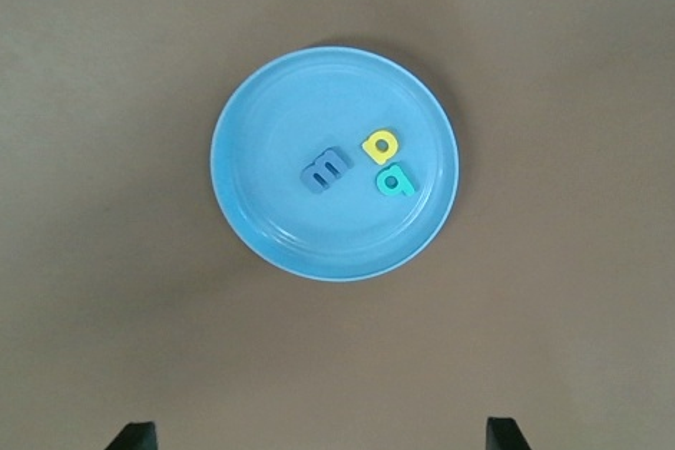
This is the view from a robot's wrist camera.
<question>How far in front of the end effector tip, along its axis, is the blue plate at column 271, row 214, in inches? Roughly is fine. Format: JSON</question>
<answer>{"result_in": 13}</answer>
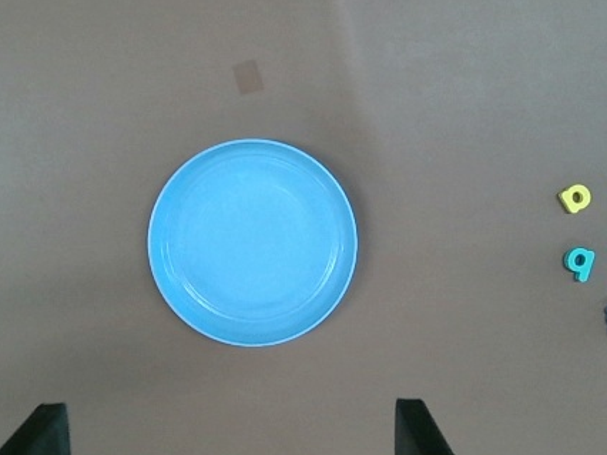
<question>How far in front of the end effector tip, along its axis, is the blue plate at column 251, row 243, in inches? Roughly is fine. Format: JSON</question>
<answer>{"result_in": 15}</answer>
